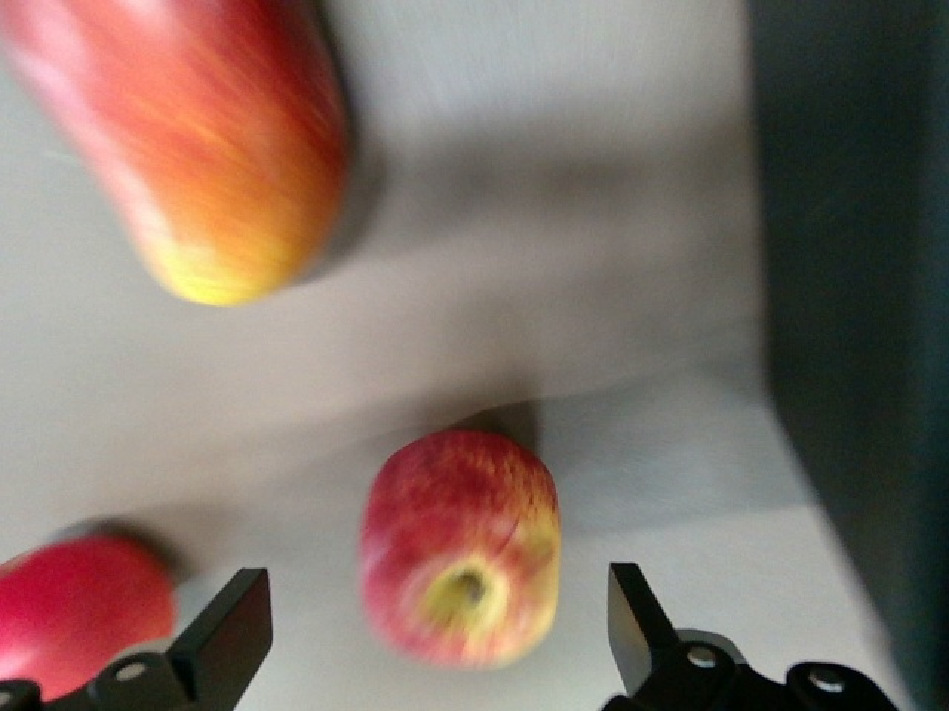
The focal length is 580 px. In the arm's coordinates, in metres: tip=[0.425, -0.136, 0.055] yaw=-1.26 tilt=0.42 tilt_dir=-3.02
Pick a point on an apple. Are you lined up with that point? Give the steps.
Apple: at (460, 545)
Going straight down, the gripper lands at: (445, 563)
Offset right in the picture ≈ 0.005 m
Offset up in the picture ≈ 0.005 m
Picture right, in the arm's axes = (cos(yaw), sin(yaw)) = (cos(-1.26), sin(-1.26)) = (0.306, -0.952)
Picture up, in the arm's axes = (-sin(yaw), cos(yaw)) = (0.952, 0.306)
Move = offset right × picture right + offset up × picture up = 0.005 × (0.306, -0.952) + 0.005 × (0.952, 0.306) = (0.006, -0.003) m
New position = tip + move = (0.425, -0.136) + (0.006, -0.003) = (0.431, -0.139) m
Length of the move = √(0.006² + (-0.003)²) = 0.007 m
Lined up (within 0.02 m)? 0.007 < 0.02, so yes
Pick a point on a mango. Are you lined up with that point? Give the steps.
Mango: at (193, 141)
Going straight down, the gripper lands at: (445, 563)
Offset right in the picture ≈ -0.048 m
Offset up in the picture ≈ 0.118 m
Picture right, in the arm's axes = (cos(yaw), sin(yaw)) = (cos(-1.26), sin(-1.26)) = (0.306, -0.952)
Picture up, in the arm's axes = (-sin(yaw), cos(yaw)) = (0.952, 0.306)
Move = offset right × picture right + offset up × picture up = -0.048 × (0.306, -0.952) + 0.118 × (0.952, 0.306) = (0.098, 0.082) m
New position = tip + move = (0.425, -0.136) + (0.098, 0.082) = (0.523, -0.054) m
Length of the move = √(0.098² + 0.082²) = 0.128 m
Lined up (within 0.02 m)? 0.128 ≥ 0.02, so no
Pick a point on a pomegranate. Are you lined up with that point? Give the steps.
Pomegranate: at (82, 608)
Going straight down, the gripper lands at: (445, 563)
Offset right in the picture ≈ -0.141 m
Offset up in the picture ≈ -0.047 m
Picture right, in the arm's axes = (cos(yaw), sin(yaw)) = (cos(-1.26), sin(-1.26)) = (0.306, -0.952)
Picture up, in the arm's axes = (-sin(yaw), cos(yaw)) = (0.952, 0.306)
Move = offset right × picture right + offset up × picture up = -0.141 × (0.306, -0.952) + (-0.047) × (0.952, 0.306) = (-0.088, 0.120) m
New position = tip + move = (0.425, -0.136) + (-0.088, 0.120) = (0.337, -0.016) m
Length of the move = √((-0.088)² + 0.120²) = 0.149 m
Lined up (within 0.02 m)? 0.149 ≥ 0.02, so no
